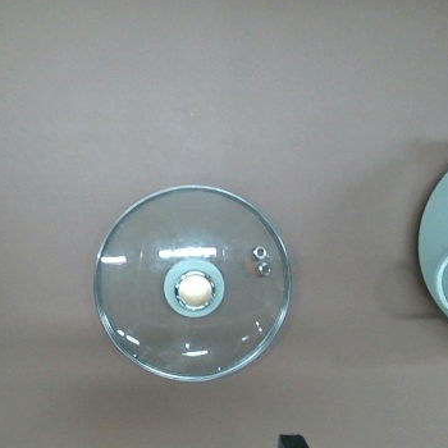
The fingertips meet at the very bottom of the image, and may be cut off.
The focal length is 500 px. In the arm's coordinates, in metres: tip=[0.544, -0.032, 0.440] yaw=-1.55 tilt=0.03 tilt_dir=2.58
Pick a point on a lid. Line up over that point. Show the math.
Lid: pixel (192, 278)
Where the gripper would land: (162, 267)
Error right in the picture ~ 0.035 m
Error up in the picture ~ -0.009 m
Picture right, in the arm's axes = (cos(yaw), sin(yaw)) = (cos(-1.55), sin(-1.55)) = (0.021, -1.000)
Picture up, in the arm's axes = (-sin(yaw), cos(yaw)) = (1.000, 0.021)
Move = error right * picture right + error up * picture up = 0.035 * (0.021, -1.000) + (-0.009) * (1.000, 0.021) = (-0.008, -0.035) m
Target = tip + move = (0.544, -0.032) + (-0.008, -0.035) = (0.536, -0.067) m
Distance to move = sqrt((-0.008)**2 + (-0.035)**2) = 0.036 m
Lined up before moving (within 0.02 m)? 0.036 >= 0.02, so no
